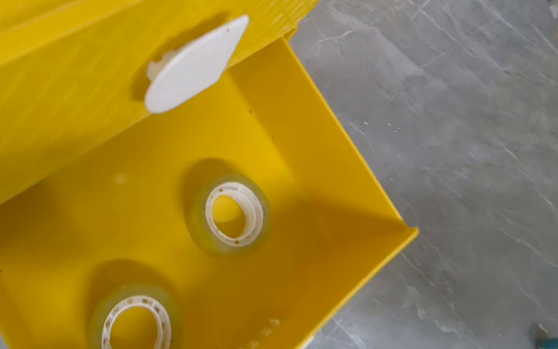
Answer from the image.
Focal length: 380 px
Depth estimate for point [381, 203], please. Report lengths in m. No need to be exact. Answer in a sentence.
The camera depth at point [381, 203] is 0.23 m.
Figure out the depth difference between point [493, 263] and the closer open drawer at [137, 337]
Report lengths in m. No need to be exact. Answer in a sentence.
Seen from the camera, point [493, 263] lies further off than the open drawer at [137, 337] by about 0.26 m.
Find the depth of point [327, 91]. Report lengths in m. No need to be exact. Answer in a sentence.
Along the camera's viewing axis, point [327, 91] is 0.42 m out.
